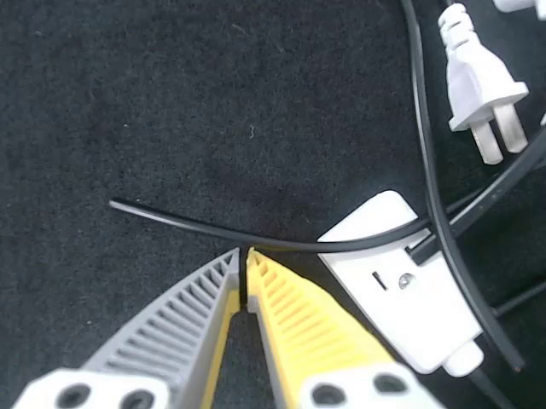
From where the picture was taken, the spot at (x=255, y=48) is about 13.9 cm away.
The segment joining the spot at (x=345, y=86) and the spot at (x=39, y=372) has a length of 14.6 cm.
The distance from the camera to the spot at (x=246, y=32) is 14.0 cm.
